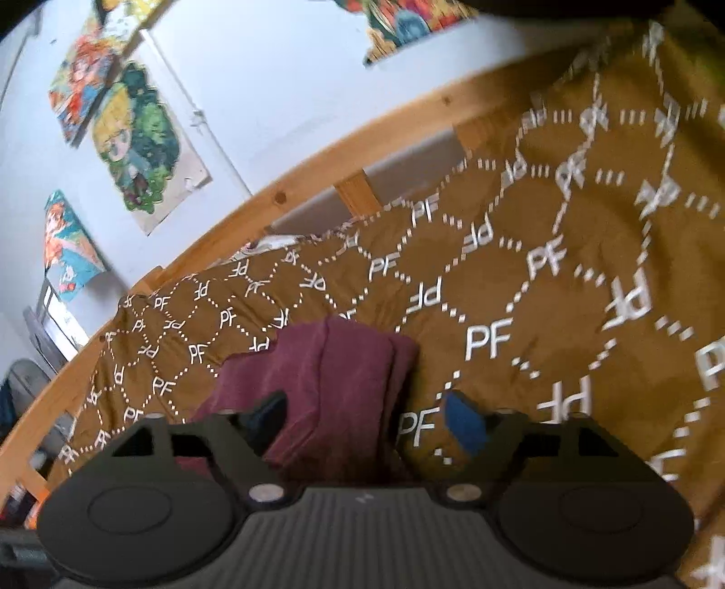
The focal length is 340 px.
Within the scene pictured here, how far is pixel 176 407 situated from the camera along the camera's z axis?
355 mm

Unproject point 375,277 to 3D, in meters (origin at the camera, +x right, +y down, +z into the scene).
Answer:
(0.010, -0.037, 0.327)

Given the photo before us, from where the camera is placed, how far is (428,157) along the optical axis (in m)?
0.428

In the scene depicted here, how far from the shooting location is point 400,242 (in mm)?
331

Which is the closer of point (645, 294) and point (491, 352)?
point (645, 294)

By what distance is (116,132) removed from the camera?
0.514 meters

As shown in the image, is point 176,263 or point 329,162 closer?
point 329,162

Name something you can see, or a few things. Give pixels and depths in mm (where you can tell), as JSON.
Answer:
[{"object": "bedspread", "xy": [544, 272], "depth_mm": 206}, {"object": "garment", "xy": [326, 385]}, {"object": "wooden frame rail", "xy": [317, 181], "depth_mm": 466}]

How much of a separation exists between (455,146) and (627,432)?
1.347 feet

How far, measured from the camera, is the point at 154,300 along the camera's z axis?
481 mm

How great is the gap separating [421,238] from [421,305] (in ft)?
0.269

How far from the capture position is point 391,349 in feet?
0.727

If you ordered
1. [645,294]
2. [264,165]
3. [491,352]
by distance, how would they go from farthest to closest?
[264,165] > [491,352] > [645,294]

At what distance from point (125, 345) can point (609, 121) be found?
0.646m

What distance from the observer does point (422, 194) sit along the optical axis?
0.346 metres

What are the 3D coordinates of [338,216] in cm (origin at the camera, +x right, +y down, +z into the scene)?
(-4.1, -15.0, 49.9)

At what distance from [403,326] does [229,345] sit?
0.780 feet

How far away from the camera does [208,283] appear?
45.1 centimetres
